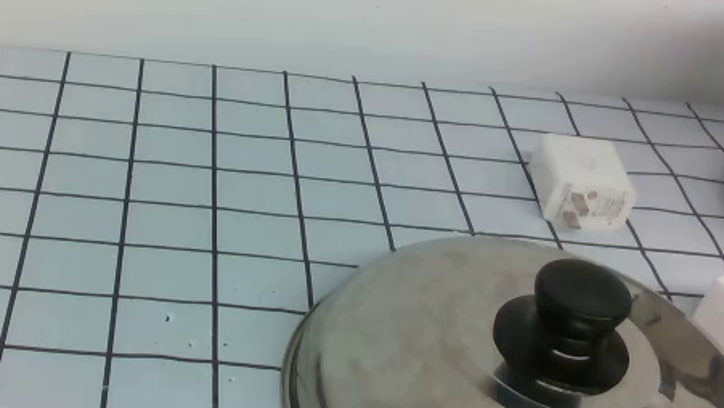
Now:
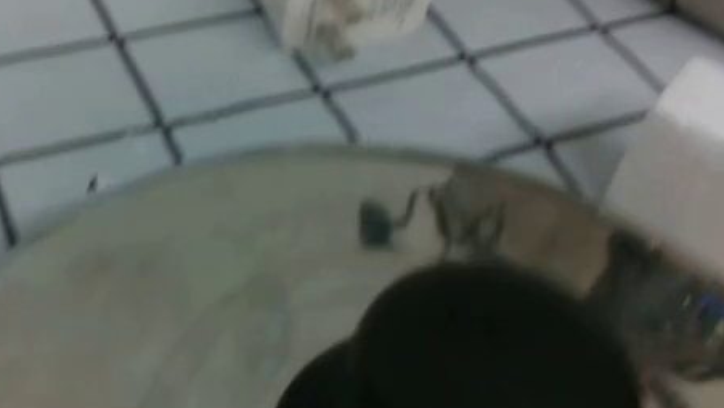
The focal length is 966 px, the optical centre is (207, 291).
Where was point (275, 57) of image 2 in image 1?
[539, 221]
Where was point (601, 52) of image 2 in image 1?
[719, 266]
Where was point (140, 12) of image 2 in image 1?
[473, 184]
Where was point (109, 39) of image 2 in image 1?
[454, 191]
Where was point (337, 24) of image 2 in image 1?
[575, 213]
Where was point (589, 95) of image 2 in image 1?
[702, 283]
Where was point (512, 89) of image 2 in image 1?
[660, 268]
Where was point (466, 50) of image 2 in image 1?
[642, 245]
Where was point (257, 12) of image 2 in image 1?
[535, 200]
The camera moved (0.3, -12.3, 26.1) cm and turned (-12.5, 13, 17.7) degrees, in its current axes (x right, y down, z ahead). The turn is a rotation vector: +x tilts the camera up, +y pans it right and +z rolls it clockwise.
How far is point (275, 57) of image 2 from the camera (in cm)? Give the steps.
In image 1: (539, 221)
Lens distortion: small
Without the rotation = (539, 221) rotated by (12.5, -13, -17.7) degrees = (252, -53)
Shift in y = -53 - 57 = -110 px
Pixels from centre = -53 - 291 = -344 px
Depth = (focal length * move down - pixels from centre * move ahead) / shift = (966 * (-12.3) - (-344) * 26.1) / (-110) = (-11881.8 - (-8978.4)) / (-110) = -2903.4 / (-110) = 26.4 cm
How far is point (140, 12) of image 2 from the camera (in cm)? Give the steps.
In image 1: (473, 184)
Lens distortion: small
Without the rotation = (473, 184) rotated by (12.5, -13, -17.7) degrees = (180, -74)
Shift in y = -74 - 12 = -86 px
Pixels from centre = -74 - 291 = -365 px
Depth = (focal length * move down - pixels from centre * move ahead) / shift = (966 * (-12.3) - (-365) * 26.1) / (-86) = (-11881.8 - (-9526.5)) / (-86) = -2355.3 / (-86) = 27.4 cm
